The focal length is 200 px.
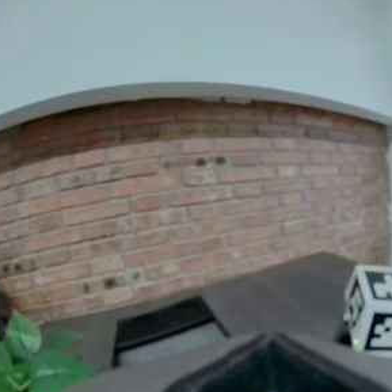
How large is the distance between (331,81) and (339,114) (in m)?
0.234

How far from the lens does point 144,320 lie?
1.328 feet

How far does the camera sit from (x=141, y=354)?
0.313 meters

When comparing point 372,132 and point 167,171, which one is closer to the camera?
point 167,171

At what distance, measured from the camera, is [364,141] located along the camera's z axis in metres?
0.845

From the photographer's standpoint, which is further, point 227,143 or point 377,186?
point 377,186

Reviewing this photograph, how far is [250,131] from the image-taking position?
771 millimetres

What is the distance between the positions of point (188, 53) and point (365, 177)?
3.255 ft

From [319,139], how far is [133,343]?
98.7 cm

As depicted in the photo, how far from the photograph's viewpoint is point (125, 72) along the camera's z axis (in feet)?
1.934

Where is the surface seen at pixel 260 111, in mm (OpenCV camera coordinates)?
(241, -346, 780)

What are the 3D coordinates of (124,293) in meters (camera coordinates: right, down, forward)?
(-0.269, 0.328, 0.689)

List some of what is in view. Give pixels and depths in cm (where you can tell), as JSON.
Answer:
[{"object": "brick wall", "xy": [172, 205], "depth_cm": 72.6}, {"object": "plant", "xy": [1, 373]}]

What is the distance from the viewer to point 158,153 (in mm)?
730

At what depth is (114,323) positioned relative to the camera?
22.37 inches

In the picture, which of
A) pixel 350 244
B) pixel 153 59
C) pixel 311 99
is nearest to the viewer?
pixel 153 59

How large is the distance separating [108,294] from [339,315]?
73.2cm

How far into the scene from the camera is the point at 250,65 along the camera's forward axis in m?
0.633
